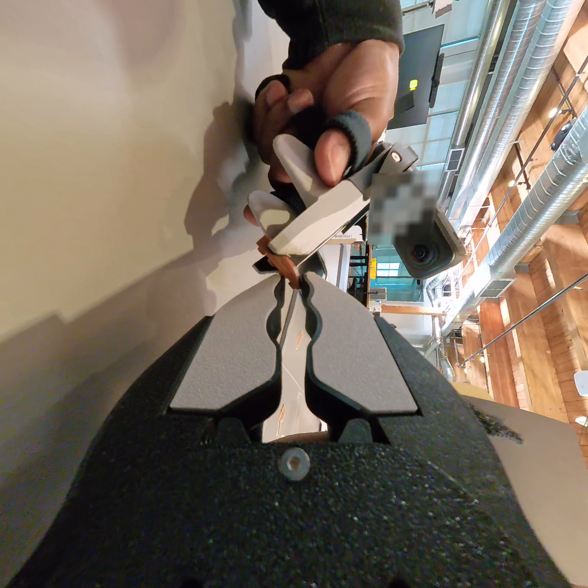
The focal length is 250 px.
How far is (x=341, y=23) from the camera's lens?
14.9 centimetres

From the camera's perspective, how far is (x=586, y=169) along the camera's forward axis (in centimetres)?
224.9

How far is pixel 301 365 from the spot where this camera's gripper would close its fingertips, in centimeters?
21.4

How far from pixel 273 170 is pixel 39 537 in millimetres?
207

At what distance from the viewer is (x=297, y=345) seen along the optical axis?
314 millimetres

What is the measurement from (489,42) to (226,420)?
23.149 feet

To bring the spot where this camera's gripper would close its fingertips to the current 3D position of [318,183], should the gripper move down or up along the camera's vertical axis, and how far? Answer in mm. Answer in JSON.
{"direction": "up", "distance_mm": 50}

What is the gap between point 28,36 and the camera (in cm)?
7.2

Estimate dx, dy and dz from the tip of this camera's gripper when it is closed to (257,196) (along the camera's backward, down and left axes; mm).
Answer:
(-28, -58, 25)

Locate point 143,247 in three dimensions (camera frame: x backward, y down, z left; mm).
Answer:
(-109, -20, 67)

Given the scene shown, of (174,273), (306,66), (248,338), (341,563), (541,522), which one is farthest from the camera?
(541,522)

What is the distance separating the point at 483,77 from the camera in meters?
4.73

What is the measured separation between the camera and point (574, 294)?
2963 mm

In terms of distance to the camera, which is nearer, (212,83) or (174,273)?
(174,273)

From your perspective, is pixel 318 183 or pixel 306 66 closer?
pixel 318 183

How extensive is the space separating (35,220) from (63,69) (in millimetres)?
51

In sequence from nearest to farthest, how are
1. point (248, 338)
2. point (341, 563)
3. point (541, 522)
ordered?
point (341, 563) < point (248, 338) < point (541, 522)

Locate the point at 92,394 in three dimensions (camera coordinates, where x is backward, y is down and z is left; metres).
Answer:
(-0.091, 0.037, 0.075)

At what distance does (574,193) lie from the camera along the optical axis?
2500 millimetres

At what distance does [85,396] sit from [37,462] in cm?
2.0

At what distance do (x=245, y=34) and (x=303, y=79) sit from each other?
6.0 cm

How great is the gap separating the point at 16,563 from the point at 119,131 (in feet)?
0.48

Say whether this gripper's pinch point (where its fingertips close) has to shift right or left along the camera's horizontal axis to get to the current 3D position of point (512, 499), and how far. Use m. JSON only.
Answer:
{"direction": "right", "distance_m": 0.043}

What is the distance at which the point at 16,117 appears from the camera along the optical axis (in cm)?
7.0

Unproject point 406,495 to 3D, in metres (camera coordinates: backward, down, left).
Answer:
(-0.046, 0.037, -0.021)

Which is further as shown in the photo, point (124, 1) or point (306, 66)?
point (306, 66)

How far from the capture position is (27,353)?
7.4 centimetres
